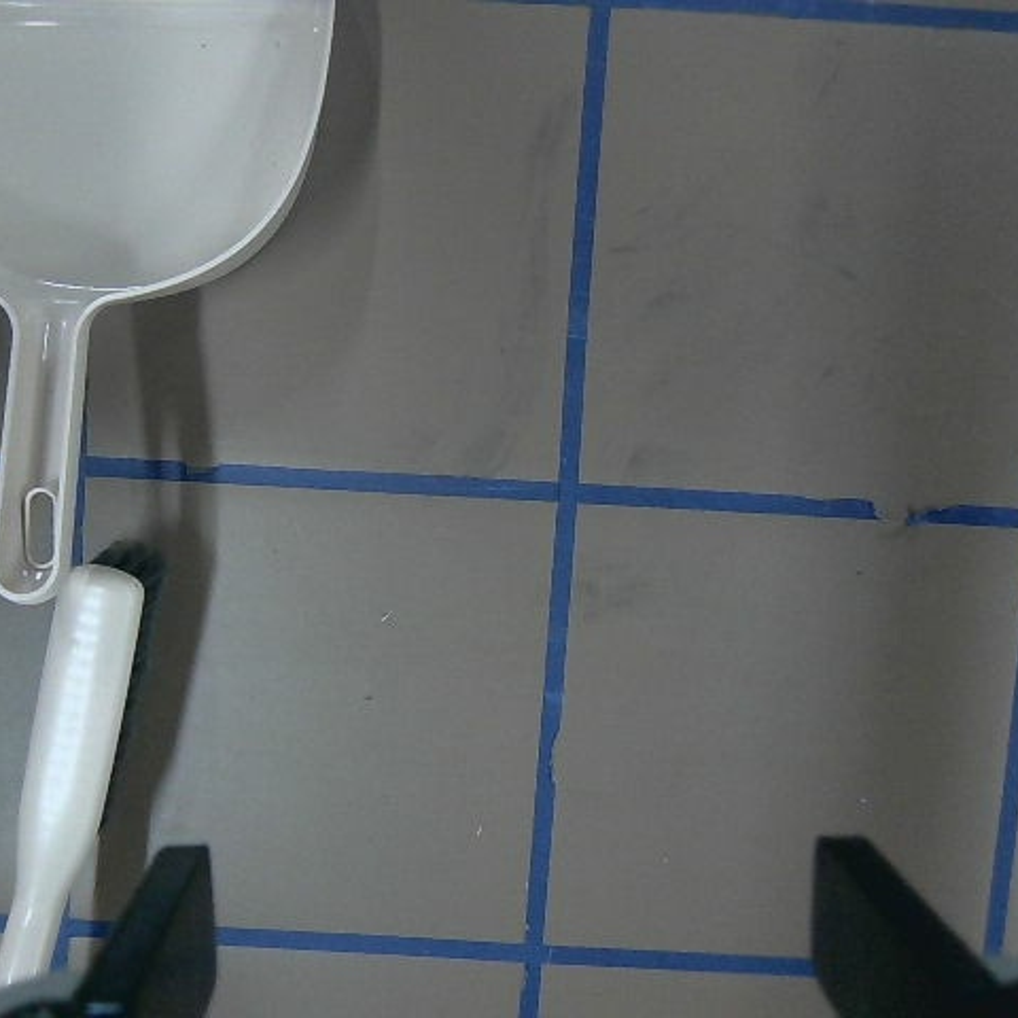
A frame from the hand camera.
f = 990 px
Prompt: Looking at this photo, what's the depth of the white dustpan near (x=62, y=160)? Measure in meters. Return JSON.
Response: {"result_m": 0.473}

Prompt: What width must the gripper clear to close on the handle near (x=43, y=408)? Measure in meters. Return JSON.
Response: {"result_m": 0.030}

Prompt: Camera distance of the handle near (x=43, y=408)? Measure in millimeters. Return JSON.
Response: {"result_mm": 410}

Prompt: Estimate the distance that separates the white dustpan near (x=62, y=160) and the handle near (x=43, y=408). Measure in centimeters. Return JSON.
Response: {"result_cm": 14.2}

